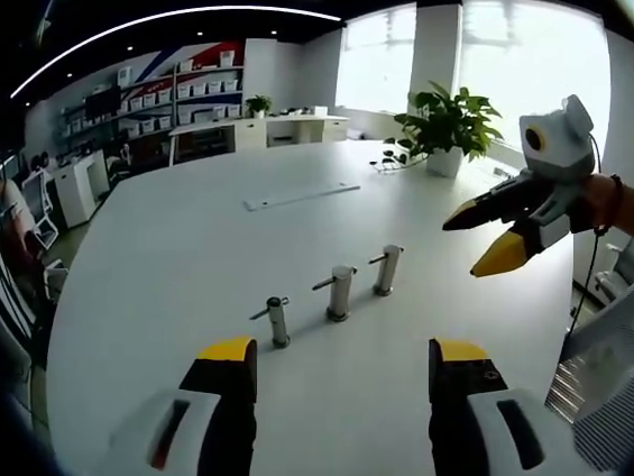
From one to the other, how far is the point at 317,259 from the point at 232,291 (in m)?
0.130

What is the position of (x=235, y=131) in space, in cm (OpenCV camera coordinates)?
(-101.5, -127.5, 256.0)

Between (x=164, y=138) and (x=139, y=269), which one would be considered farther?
(x=164, y=138)

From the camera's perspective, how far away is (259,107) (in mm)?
2882

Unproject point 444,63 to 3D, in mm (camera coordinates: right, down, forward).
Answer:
(1390, -1991, 1846)

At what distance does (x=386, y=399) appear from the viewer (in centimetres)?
17.4

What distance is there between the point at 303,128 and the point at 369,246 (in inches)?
141.57

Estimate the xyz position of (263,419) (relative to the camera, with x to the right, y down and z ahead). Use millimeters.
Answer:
(-50, 156, 157)

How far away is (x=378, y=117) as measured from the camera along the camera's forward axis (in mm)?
3076

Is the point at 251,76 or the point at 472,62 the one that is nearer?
the point at 472,62

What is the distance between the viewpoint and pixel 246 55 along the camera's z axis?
3.900 meters

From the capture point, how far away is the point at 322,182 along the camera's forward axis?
2.068 feet

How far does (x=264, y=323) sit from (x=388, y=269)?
15.8cm

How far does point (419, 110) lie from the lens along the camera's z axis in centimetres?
75.9

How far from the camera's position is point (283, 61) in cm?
433.4

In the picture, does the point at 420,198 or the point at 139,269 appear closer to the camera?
the point at 139,269

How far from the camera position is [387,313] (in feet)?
0.863

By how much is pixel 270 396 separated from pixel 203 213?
40.1 centimetres

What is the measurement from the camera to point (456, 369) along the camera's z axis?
70 mm

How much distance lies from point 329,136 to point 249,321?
3.277 m

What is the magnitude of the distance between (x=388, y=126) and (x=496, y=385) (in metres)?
3.450

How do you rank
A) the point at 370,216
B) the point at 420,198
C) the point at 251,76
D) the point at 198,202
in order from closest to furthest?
1. the point at 370,216
2. the point at 198,202
3. the point at 420,198
4. the point at 251,76

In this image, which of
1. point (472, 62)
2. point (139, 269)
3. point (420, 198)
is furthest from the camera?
point (472, 62)
